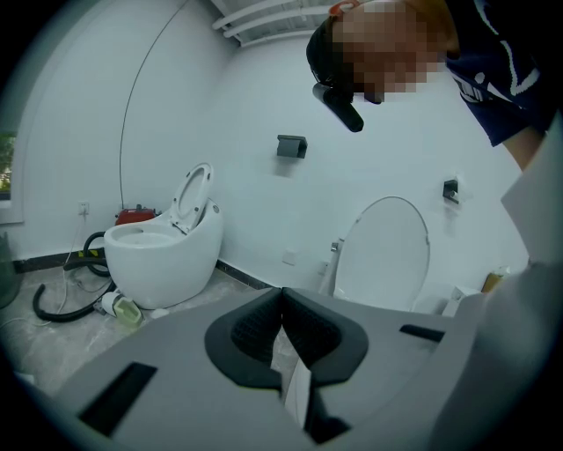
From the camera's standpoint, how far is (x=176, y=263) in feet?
1.85

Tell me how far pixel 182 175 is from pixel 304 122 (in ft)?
4.54

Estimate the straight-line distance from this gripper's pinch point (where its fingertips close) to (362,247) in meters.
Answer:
0.49

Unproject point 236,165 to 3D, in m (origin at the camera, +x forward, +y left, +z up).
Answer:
(1.054, 0.388, 0.525)

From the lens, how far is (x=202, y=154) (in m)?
1.17

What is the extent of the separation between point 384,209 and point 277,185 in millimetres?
702

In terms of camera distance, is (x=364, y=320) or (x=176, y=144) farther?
(x=176, y=144)

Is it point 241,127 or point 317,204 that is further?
point 241,127

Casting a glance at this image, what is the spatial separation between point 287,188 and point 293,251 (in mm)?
458

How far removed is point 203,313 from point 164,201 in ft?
5.48

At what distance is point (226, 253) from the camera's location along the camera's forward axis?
1.14m

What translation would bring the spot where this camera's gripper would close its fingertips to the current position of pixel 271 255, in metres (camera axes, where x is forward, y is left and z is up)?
(0.888, 0.083, -0.176)

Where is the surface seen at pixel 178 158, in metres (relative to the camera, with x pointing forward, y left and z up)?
(1.212, 1.194, 0.788)

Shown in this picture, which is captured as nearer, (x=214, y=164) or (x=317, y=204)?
(x=317, y=204)

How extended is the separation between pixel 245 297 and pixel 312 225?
0.83 meters

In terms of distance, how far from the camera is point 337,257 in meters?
0.53

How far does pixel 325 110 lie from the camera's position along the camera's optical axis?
0.79 m

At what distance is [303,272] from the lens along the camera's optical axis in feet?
3.04

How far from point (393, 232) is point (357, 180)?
0.47 m

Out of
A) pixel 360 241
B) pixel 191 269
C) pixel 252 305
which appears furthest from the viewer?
pixel 191 269

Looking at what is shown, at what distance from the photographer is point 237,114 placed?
1024 mm

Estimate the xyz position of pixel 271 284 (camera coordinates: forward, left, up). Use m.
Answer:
(1.014, 0.079, -0.475)

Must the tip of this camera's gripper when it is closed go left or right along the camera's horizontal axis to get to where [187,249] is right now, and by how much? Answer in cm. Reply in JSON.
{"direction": "left", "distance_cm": 49.7}

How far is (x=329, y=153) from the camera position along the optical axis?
816 mm

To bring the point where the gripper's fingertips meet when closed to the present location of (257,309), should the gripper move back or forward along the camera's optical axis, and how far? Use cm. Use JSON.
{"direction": "back", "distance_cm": 3.3}

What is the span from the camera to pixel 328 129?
800 millimetres

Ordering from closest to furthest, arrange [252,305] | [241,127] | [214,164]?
[252,305] → [241,127] → [214,164]
